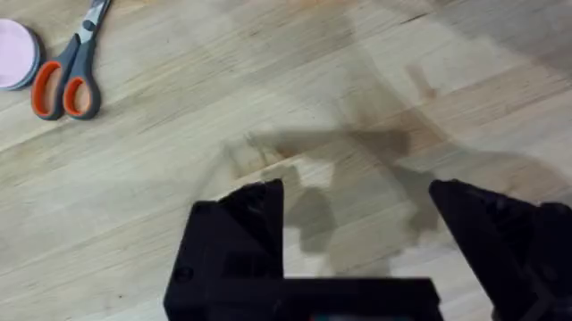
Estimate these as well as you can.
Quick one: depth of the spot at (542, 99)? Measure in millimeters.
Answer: ~345 mm.
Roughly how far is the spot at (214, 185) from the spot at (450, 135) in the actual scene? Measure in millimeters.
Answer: ~265 mm.
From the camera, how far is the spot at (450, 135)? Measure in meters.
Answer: ~0.351 m.
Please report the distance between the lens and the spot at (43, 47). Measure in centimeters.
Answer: ~38.9 cm.
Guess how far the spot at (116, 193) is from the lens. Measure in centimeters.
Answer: ~37.8 cm.
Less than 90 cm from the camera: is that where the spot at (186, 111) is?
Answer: Yes.
